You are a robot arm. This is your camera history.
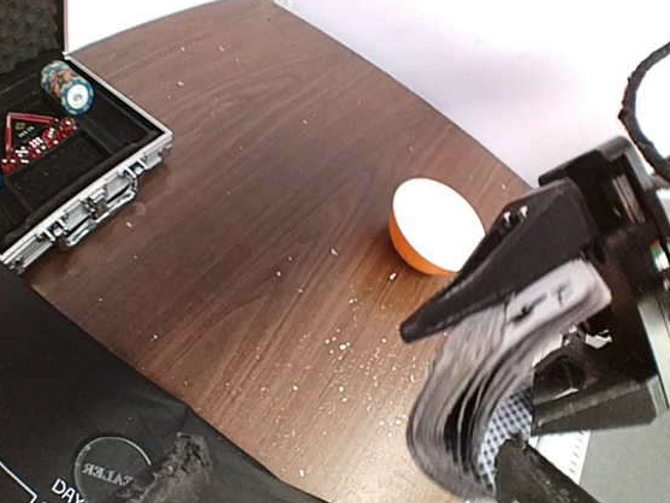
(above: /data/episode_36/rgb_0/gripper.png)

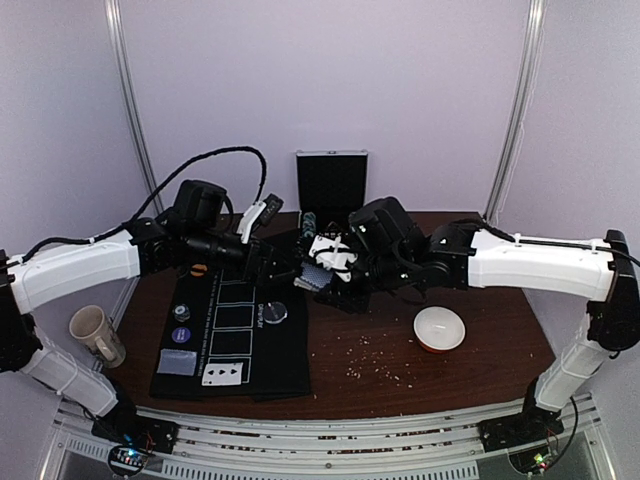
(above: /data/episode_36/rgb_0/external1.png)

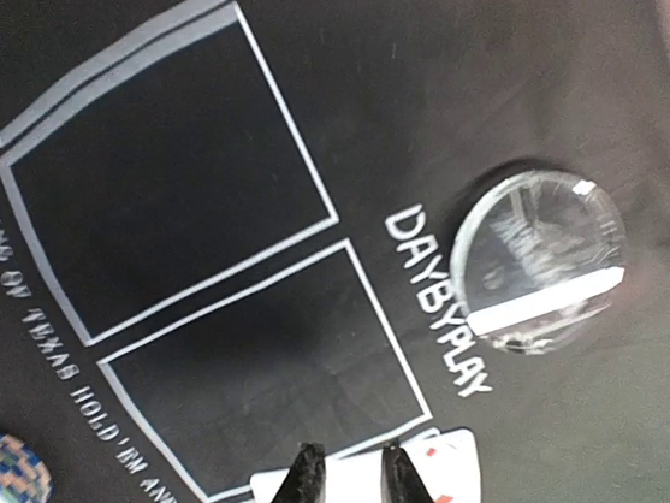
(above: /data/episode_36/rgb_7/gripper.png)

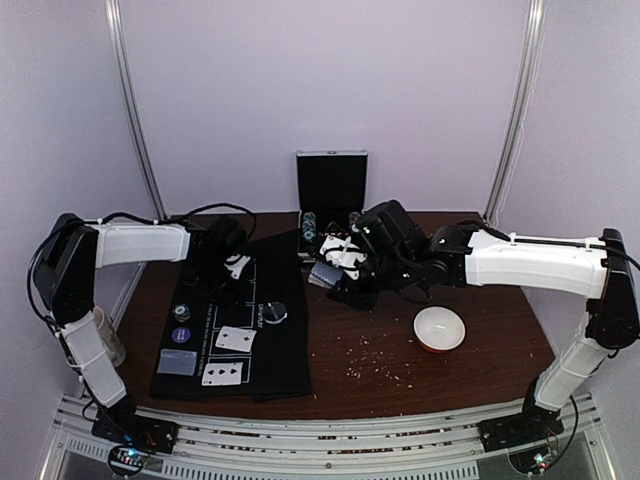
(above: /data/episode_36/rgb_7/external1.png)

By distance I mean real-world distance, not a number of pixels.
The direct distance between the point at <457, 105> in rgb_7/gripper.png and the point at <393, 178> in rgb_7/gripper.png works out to 29 millimeters.
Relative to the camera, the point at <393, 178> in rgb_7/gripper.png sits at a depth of 115 millimeters.
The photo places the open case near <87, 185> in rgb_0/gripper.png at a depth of 303 millimeters.
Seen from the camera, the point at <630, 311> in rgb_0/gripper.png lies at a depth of 107 millimeters.
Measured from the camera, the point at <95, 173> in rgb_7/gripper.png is 108 millimeters away.
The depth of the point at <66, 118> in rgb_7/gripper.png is 104 millimeters.
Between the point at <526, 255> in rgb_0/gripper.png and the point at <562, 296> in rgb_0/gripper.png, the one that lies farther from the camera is the point at <526, 255> in rgb_0/gripper.png.
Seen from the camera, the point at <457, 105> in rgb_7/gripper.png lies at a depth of 109 millimeters.
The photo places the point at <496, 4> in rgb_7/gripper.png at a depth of 98 millimeters.
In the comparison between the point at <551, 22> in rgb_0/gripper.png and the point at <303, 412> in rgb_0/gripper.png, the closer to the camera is the point at <303, 412> in rgb_0/gripper.png.
